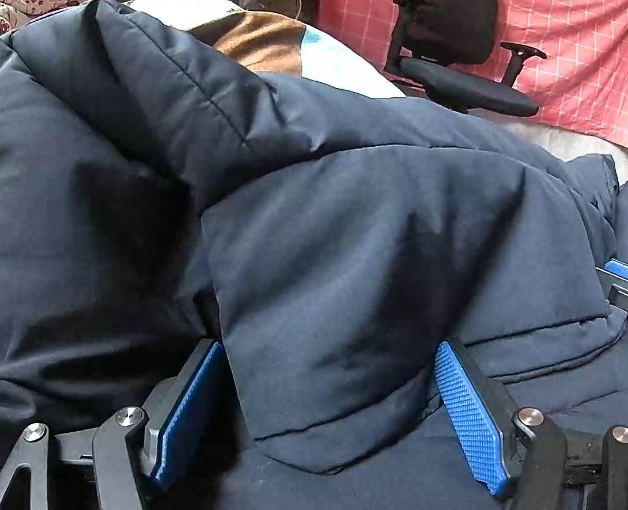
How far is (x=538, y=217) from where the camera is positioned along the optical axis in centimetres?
12.3

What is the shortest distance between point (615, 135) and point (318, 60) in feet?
6.926

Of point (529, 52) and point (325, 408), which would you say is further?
point (529, 52)

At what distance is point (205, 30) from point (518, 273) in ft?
0.823

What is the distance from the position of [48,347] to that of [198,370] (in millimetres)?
44

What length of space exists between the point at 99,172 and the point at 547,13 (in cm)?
188.4

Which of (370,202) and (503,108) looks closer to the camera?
(370,202)

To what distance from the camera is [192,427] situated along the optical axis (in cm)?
8.3

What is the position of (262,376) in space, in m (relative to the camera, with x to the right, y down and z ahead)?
(-0.015, 0.035, 0.096)

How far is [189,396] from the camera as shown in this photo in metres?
0.083

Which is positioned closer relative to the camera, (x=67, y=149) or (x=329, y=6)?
(x=67, y=149)

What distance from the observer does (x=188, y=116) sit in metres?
0.101

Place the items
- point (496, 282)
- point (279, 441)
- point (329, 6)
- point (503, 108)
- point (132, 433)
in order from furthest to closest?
point (329, 6)
point (503, 108)
point (496, 282)
point (279, 441)
point (132, 433)

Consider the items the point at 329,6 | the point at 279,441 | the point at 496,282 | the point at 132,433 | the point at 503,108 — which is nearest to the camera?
the point at 132,433

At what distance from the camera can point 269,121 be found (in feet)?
0.342

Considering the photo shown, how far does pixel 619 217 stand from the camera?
0.196 m

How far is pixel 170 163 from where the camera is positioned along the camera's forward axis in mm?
108

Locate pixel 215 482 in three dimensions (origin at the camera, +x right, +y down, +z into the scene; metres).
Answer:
(-0.028, 0.065, 0.083)

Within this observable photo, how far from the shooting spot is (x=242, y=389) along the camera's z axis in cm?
9.7

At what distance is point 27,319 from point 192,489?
0.214 feet

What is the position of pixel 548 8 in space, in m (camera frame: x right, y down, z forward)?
(1.086, -1.157, 1.077)

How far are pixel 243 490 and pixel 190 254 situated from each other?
7.5 centimetres

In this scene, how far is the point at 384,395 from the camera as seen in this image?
100mm
